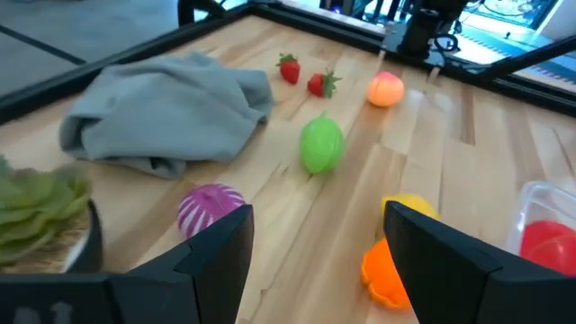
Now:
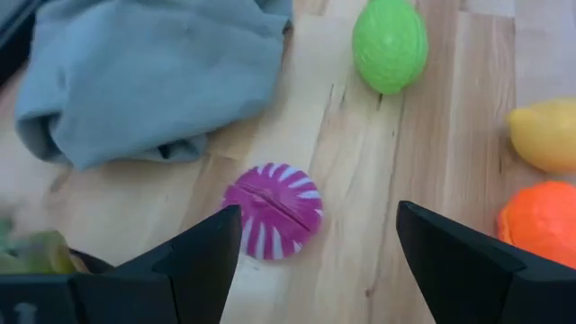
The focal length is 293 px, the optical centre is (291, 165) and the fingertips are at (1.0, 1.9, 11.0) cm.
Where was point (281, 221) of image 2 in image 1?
[217, 212]
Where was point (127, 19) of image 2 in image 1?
[164, 85]
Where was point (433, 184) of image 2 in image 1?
[329, 232]
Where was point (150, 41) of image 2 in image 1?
[174, 100]
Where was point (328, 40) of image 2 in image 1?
[288, 136]
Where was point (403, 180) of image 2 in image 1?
[309, 227]
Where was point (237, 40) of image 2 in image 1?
[227, 116]
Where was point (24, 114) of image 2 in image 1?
[76, 114]
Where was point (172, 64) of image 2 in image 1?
[182, 115]
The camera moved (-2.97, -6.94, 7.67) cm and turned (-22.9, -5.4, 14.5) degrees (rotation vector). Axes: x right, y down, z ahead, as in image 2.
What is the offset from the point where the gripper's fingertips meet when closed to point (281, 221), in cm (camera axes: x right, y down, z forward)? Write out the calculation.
Match in image 1: (217, 212)
Lens distortion: small
With the camera's turn undone = (217, 212) rotated by (22.9, 5.4, -14.5) degrees = (245, 108)
Disparity in y = 108 - 221 = -113 px
Pixels from centre = 108 - 165 = -57 px
Depth = (focal length * move down - pixels from centre * move ahead) / disparity = (293 * (-6.94) - (-57) * 7.67) / (-113) = (-2033.42 - (-437.19)) / (-113) = -1596.23 / (-113) = 14.1 cm
Right of the camera = (x - centre x) * depth / focal length = (281 - 291) * 14.1 / 293 = -0.5 cm
Down from the camera = (y - centre y) * depth / focal length = (221 - 165) * 14.1 / 293 = 2.7 cm
Offset = (right, down, depth) - fingertips = (-0.5, 2.7, 14.1) - (1.0, 1.9, 11.0) = (-1.5, 0.8, 3.1) cm
If I closed now, would that point be between the fingertips? no
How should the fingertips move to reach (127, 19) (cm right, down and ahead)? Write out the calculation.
Match in image 1: (164, 85)
Lens distortion: small, but the parallax is too slight for a reliable depth
Depth by eye ≈ 18.5 cm
Right of the camera ≈ -10.5 cm
Down from the camera ≈ -9.3 cm
Offset = (right, down, depth) - fingertips = (-10.5, -9.3, 18.5) - (1.0, 1.9, 11.0) = (-11.5, -11.2, 7.5) cm
If I closed now, would that point be between the fingertips? no
